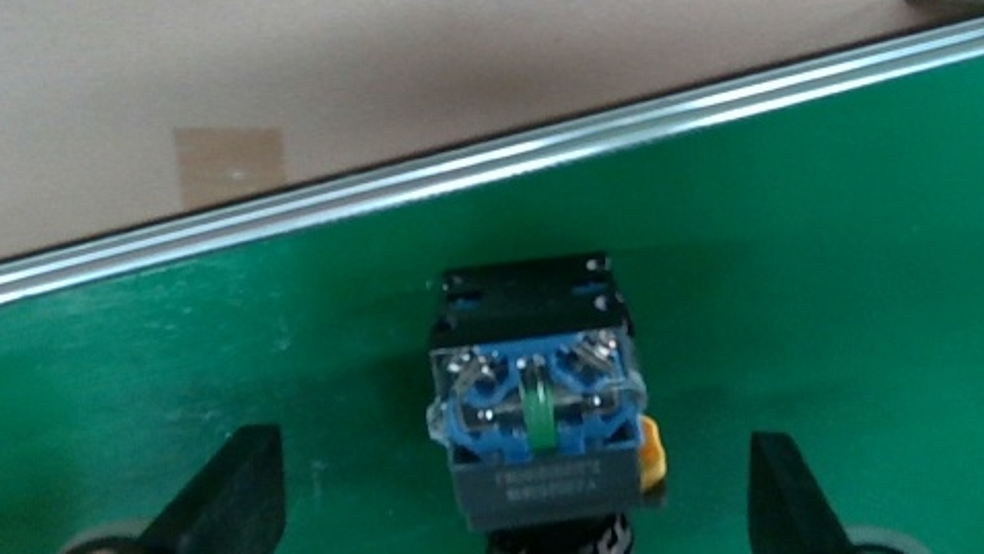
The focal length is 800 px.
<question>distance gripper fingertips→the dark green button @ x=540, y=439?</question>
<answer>Looks like 3.6 centimetres.</answer>
